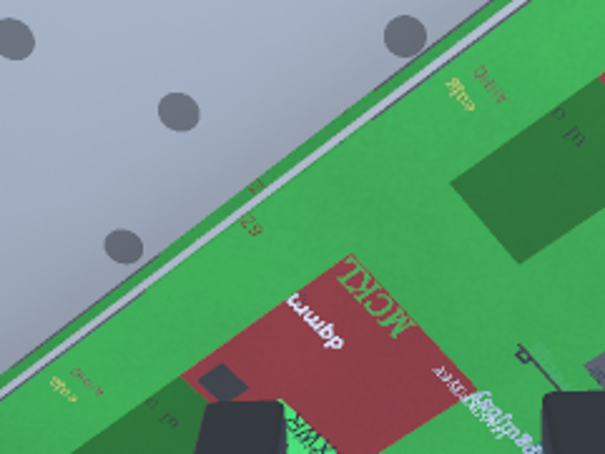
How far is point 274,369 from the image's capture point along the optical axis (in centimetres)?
15.0

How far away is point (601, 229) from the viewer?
5.38 inches

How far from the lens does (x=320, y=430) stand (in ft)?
0.50

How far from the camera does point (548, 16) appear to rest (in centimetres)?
12.5

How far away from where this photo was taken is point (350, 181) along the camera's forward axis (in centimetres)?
13.7

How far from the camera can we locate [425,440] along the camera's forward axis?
153mm

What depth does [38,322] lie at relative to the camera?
0.16 m

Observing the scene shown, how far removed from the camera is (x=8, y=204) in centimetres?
15.4
